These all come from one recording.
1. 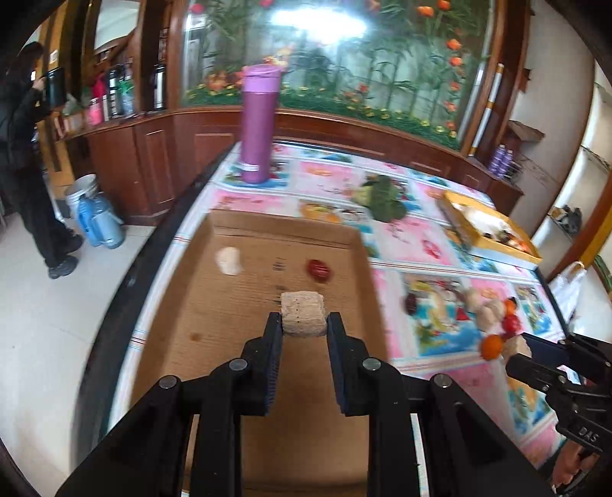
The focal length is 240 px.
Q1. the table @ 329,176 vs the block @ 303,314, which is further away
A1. table

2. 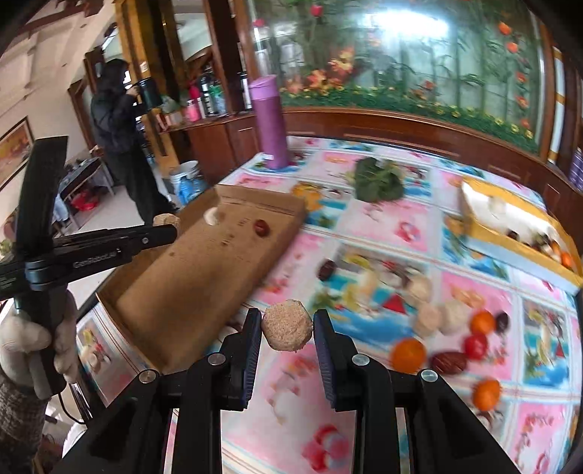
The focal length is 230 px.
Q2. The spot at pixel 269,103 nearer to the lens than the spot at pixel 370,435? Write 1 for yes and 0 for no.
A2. 0

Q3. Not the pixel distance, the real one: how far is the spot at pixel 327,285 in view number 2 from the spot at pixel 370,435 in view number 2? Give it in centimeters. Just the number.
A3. 23.0

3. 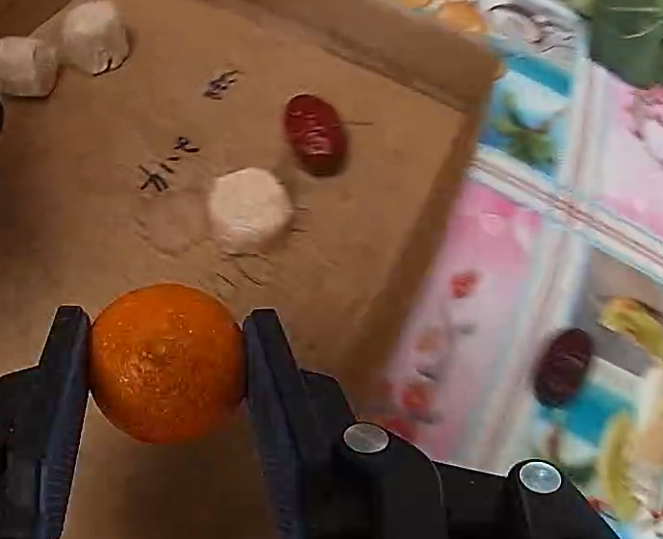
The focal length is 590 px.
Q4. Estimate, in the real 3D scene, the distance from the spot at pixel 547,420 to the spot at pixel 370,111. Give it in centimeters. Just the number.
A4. 13.8

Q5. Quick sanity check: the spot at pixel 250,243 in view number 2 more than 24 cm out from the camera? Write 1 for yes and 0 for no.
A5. 1

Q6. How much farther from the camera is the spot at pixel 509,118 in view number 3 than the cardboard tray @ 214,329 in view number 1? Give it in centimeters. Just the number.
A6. 4.1

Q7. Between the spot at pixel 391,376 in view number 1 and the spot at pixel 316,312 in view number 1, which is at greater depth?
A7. spot at pixel 316,312 in view number 1

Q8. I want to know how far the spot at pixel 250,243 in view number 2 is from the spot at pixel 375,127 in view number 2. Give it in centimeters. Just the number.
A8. 111.0

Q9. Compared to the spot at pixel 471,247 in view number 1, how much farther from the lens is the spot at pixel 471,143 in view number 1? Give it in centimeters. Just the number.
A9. 74.4

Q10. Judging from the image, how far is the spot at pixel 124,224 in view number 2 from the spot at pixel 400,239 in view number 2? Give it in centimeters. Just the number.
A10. 266.0

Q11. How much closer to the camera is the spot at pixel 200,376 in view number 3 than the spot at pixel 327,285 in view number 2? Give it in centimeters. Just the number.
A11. 16.2

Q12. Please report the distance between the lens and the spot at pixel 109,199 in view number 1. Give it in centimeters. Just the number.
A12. 109.7

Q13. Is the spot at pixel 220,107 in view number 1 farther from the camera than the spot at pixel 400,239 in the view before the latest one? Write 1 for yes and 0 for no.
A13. 1

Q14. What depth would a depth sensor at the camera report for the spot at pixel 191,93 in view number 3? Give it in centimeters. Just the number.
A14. 22.5

